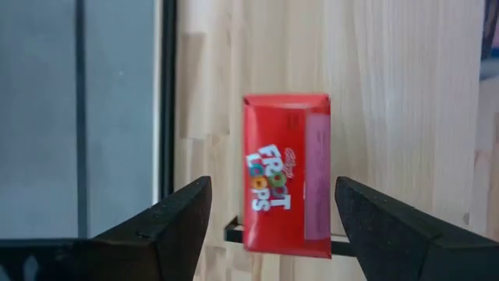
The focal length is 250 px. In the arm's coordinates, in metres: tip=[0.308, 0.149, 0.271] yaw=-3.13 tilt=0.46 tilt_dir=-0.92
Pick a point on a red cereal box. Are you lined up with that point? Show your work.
Red cereal box: at (288, 173)
Going straight down, the gripper lands at: (276, 185)
Error right in the image ≈ 0.005 m
Error up in the image ≈ 0.006 m
Image right, in the arm's axes = (cos(yaw), sin(yaw)) = (cos(-3.13), sin(-3.13)) = (-1.000, -0.012)
Image up, in the arm's axes = (-sin(yaw), cos(yaw)) = (0.012, -1.000)
Move = error right × image right + error up × image up = 0.005 × (-1.000, -0.012) + 0.006 × (0.012, -1.000) = (-0.005, -0.006) m
Goal = tip + move = (0.308, 0.149) + (-0.005, -0.006) = (0.303, 0.143) m
Length of the move = √((-0.005)² + (-0.006)²) = 0.008 m
Lined up (within 0.02 m)? 0.008 < 0.02, so yes
